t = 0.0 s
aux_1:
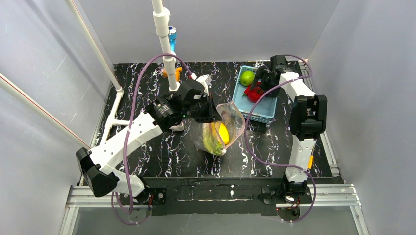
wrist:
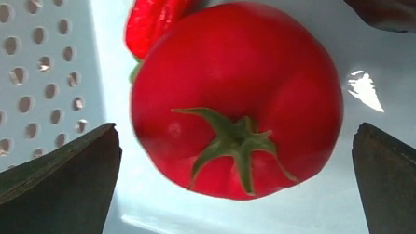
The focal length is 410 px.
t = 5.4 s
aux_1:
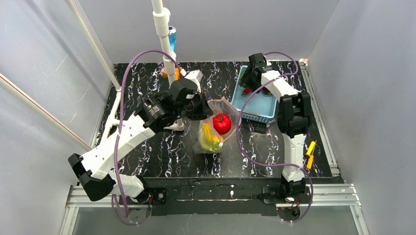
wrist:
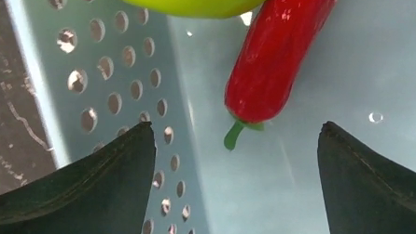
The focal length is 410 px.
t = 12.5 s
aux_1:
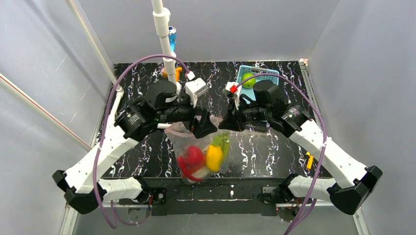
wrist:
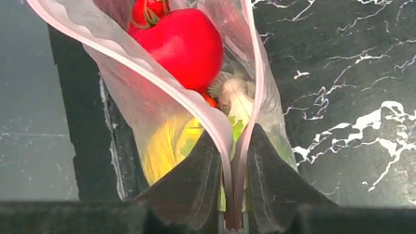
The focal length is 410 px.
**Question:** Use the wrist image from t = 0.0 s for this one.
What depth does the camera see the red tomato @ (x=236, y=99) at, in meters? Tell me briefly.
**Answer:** 0.130 meters from the camera.

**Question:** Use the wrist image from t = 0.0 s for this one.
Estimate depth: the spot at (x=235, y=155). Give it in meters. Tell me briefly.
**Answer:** The depth is 0.130 meters.

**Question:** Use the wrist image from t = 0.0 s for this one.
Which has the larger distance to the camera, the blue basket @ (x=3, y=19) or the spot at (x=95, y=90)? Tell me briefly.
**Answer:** The spot at (x=95, y=90).

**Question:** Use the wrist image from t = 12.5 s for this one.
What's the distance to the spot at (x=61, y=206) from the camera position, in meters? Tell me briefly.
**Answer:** Estimated at 0.036 meters.

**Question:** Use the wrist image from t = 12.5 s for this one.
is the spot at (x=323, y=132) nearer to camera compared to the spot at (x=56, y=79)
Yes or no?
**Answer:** Yes.

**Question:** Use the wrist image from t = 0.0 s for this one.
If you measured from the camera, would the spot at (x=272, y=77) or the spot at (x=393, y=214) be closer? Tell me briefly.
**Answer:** The spot at (x=393, y=214) is in front.

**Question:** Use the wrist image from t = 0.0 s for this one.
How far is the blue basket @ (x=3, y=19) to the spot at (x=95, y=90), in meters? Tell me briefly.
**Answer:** Somewhere around 0.071 meters.

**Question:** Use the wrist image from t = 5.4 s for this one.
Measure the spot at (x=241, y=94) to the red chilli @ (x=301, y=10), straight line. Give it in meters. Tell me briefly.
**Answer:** Approximately 0.044 meters.

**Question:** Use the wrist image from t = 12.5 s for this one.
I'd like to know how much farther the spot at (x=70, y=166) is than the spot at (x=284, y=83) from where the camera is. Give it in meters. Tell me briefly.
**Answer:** About 0.070 meters further away.

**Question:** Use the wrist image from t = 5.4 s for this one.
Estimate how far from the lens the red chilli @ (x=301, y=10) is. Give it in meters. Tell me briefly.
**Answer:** The camera is 0.146 meters from the red chilli @ (x=301, y=10).

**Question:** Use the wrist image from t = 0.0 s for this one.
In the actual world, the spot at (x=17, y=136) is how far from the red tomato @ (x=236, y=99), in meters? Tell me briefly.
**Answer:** Looks like 0.123 meters.

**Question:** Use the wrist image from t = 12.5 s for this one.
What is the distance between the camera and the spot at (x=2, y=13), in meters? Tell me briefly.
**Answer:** I'd estimate 0.574 meters.

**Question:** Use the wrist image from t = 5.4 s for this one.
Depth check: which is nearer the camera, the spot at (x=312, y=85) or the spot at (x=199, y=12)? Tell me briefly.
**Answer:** The closer one is the spot at (x=199, y=12).

